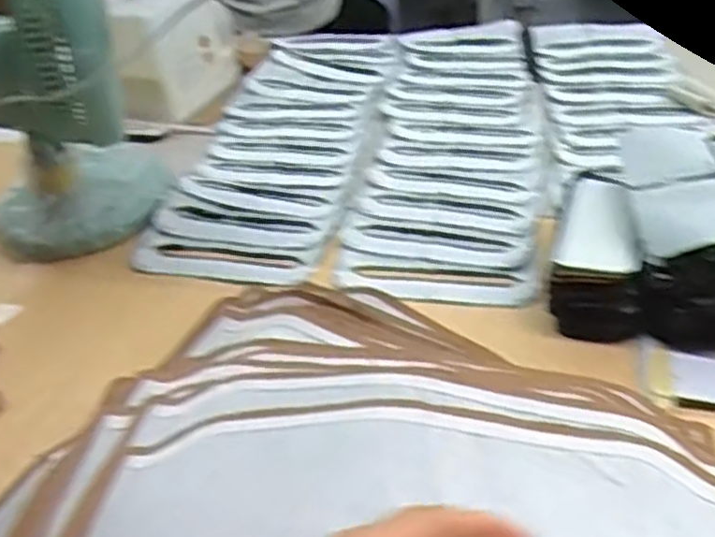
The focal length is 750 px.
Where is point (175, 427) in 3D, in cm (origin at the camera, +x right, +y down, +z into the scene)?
(-12.7, 11.0, 52.0)

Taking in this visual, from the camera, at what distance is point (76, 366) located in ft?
2.232

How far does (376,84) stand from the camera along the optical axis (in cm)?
114.2

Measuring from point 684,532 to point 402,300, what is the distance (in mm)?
338

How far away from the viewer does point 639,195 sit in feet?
2.295

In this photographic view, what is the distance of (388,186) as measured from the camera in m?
0.897

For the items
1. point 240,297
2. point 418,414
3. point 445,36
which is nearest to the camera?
point 418,414

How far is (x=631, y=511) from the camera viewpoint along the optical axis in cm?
44.6

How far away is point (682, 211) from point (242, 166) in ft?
1.704

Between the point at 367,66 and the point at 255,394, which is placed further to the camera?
the point at 367,66

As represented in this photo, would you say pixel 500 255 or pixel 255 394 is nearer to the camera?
pixel 255 394

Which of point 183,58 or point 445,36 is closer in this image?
point 183,58

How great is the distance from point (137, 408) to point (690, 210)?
49.2 centimetres

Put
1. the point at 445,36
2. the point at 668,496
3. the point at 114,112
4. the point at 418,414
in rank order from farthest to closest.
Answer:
the point at 445,36, the point at 114,112, the point at 418,414, the point at 668,496

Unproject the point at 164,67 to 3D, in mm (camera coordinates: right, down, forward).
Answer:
(-263, -274, 1015)

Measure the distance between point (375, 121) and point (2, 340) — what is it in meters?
0.558

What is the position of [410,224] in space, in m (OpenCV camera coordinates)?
(0.058, -0.048, 0.820)

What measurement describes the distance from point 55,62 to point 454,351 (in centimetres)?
49.1

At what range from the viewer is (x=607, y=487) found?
1.504 ft

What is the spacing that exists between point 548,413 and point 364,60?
2.775 ft

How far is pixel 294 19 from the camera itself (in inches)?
91.25

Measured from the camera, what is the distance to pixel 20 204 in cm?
86.8

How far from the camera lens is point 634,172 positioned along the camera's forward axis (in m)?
0.726
